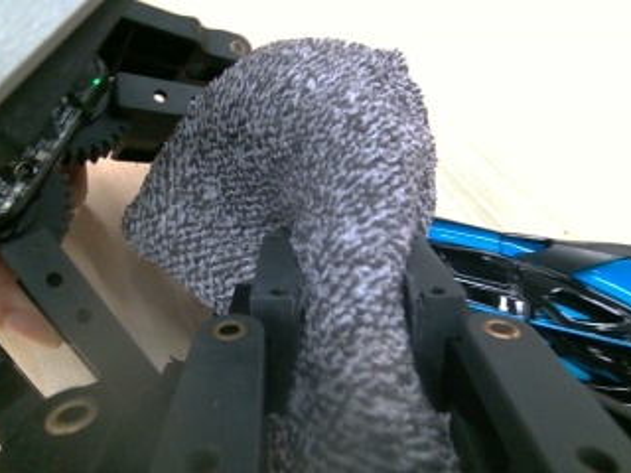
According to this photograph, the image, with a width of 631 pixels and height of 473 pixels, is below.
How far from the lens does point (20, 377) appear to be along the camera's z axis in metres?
0.09

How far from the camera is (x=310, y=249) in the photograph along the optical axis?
0.08 meters

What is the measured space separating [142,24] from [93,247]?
0.10 metres

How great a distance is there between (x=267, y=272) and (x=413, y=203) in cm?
2.9

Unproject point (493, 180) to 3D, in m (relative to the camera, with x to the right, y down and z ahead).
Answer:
(0.069, -0.022, 0.169)

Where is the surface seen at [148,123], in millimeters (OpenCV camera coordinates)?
(-45, -31, 115)

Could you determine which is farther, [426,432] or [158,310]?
[158,310]

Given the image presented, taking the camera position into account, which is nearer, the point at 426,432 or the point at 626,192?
the point at 426,432

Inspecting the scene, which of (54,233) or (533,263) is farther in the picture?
(533,263)

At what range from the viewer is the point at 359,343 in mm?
65

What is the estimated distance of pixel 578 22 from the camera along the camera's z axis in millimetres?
202

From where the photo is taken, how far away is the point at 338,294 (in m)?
0.07

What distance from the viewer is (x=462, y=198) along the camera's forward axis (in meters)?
0.17

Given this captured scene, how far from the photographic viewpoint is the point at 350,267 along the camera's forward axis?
0.07m

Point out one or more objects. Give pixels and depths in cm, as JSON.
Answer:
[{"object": "grey knitted cloth", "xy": [310, 178], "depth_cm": 8.1}]

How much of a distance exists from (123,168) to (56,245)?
102 millimetres

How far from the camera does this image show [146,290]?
15.9 cm

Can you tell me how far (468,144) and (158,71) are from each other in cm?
12.1
